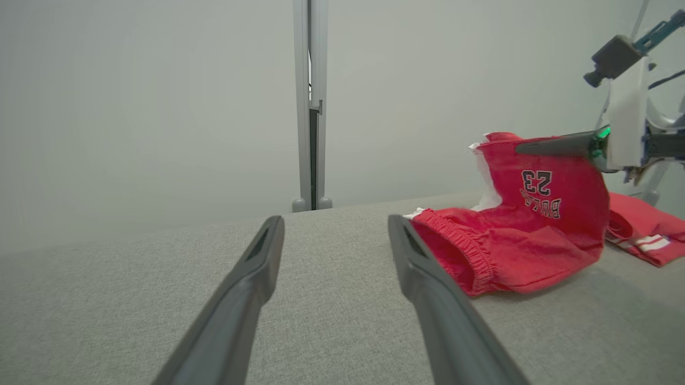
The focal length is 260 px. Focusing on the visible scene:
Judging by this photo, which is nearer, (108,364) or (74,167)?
(108,364)

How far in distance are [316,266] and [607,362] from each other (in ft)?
0.875

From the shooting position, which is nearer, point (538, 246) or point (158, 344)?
point (158, 344)

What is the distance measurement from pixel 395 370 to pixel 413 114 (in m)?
0.678

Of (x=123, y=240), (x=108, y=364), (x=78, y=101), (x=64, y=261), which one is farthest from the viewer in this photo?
(x=78, y=101)

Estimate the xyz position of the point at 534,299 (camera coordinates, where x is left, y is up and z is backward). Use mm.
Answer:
(-188, -95, -255)

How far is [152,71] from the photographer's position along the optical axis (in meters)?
0.523

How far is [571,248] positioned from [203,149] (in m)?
0.692

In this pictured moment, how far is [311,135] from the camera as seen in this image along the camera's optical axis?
0.702 meters

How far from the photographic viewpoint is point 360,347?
0.207 metres

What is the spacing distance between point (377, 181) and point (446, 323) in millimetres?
749

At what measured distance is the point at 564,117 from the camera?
89.7 centimetres

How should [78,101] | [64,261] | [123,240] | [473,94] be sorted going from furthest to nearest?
[473,94], [78,101], [123,240], [64,261]

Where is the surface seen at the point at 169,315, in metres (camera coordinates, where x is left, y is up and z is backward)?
(0.155, -0.099, -0.228)

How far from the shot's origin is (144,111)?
1.797 ft

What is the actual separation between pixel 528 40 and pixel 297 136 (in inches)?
27.99

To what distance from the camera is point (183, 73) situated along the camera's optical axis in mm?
542

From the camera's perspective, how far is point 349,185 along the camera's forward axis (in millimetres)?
783

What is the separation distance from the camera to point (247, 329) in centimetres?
6.6

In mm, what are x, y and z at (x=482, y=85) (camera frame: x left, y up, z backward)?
(-403, 346, -756)

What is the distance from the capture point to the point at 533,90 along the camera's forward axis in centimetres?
81.0

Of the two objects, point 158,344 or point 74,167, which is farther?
point 74,167

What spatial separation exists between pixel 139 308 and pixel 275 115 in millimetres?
511
